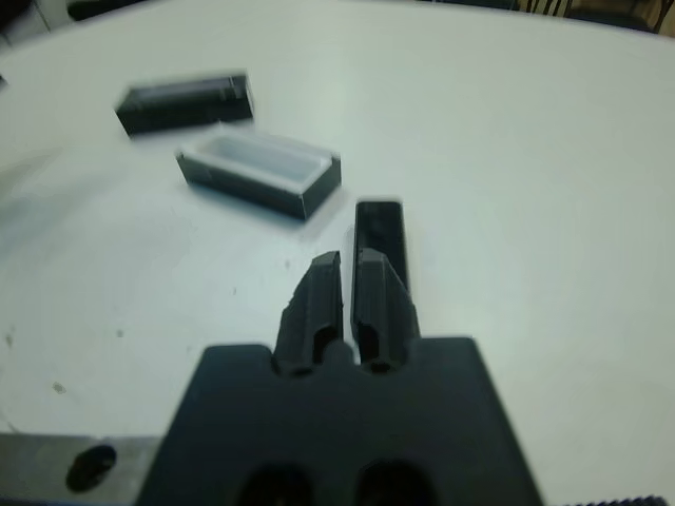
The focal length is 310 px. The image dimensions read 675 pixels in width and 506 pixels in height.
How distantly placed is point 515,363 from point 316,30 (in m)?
0.547

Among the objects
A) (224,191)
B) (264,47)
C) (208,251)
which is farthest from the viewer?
(264,47)

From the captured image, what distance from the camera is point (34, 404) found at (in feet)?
0.430

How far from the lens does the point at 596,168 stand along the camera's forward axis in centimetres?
22.7

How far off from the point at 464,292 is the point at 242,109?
0.251 m

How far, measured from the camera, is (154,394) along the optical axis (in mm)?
133

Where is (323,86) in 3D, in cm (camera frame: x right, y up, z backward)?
(-2.7, 19.8, -33.8)

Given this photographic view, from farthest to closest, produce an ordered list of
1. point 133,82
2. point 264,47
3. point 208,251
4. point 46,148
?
1. point 264,47
2. point 133,82
3. point 46,148
4. point 208,251

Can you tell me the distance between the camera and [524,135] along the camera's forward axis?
0.847 ft

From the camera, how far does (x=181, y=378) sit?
0.449 ft

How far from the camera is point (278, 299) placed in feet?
0.532

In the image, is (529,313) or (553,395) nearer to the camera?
(553,395)

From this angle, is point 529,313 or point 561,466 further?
point 529,313

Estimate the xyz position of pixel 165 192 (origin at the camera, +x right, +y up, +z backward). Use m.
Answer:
(-0.132, 0.056, -0.225)

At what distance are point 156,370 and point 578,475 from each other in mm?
174

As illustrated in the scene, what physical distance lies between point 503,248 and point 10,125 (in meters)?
0.490

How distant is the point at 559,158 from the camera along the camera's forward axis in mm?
236

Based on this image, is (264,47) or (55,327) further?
(264,47)

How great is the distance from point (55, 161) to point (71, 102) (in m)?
0.143

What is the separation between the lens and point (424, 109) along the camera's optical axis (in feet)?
0.963

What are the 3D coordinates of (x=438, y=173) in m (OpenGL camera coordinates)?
(0.066, 0.071, -0.230)

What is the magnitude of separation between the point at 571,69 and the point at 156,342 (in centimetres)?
47.2

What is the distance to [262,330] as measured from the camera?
15.1 cm
